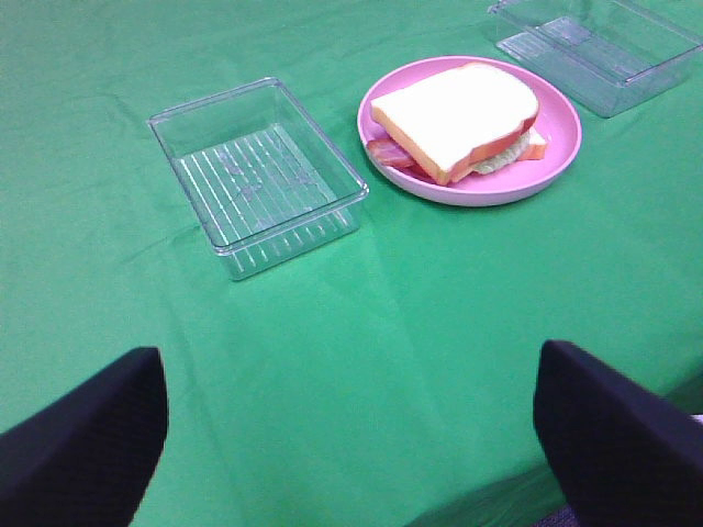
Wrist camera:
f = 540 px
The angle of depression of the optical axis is 52 degrees.
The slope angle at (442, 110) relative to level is 2 degrees.
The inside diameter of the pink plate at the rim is 0.19m.
